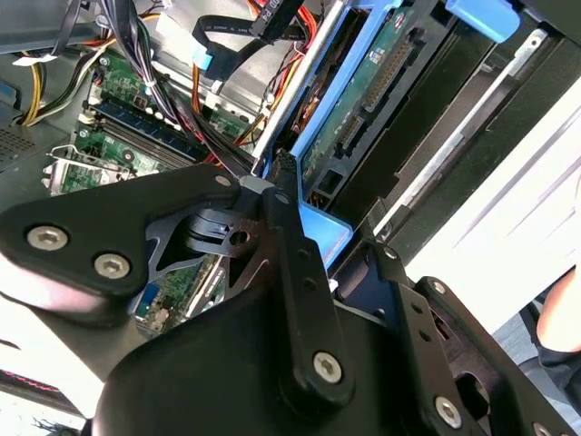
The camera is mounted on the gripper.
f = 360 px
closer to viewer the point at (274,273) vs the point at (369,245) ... the point at (274,273)
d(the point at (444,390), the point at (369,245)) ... 6.2 cm
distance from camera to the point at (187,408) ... 5.3 cm
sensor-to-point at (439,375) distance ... 7.3 cm
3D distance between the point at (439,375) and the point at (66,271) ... 7.3 cm
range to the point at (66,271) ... 6.1 cm
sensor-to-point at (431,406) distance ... 6.4 cm
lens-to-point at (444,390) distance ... 7.0 cm
